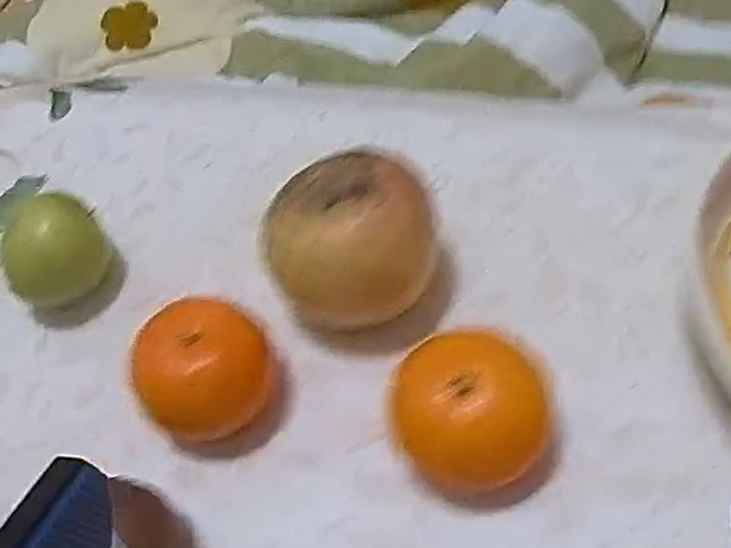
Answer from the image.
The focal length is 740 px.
**With y measured upward from the image's bottom edge, is the y of the tan apple greater than the y of the small orange fruit at pixel (198, 363)?
(A) no
(B) yes**
(B)

**With the origin at the small orange fruit at pixel (198, 363) and x increasing to the right in the image, is the tan apple's x coordinate positive or negative?
(A) negative
(B) positive**
(B)

**Which direction, left or right, would you tug the small orange fruit at pixel (198, 363) to get it farther from the middle of the image?
(A) right
(B) left**
(B)

